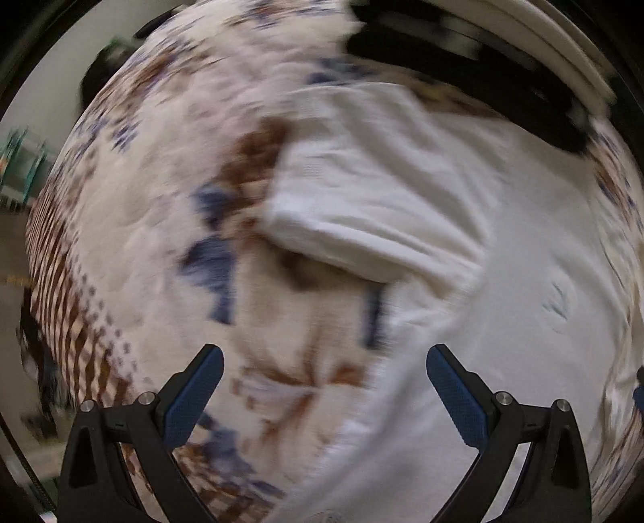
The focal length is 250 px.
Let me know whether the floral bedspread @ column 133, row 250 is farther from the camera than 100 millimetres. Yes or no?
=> Yes.
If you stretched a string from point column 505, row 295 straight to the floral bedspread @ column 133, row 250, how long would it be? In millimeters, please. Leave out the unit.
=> 347
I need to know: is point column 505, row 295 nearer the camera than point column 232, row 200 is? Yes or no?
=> Yes.
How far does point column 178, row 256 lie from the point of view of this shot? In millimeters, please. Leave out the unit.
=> 194
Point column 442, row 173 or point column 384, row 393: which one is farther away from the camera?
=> point column 442, row 173
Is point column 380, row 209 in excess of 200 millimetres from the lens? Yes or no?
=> No.
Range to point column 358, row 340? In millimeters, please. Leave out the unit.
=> 157
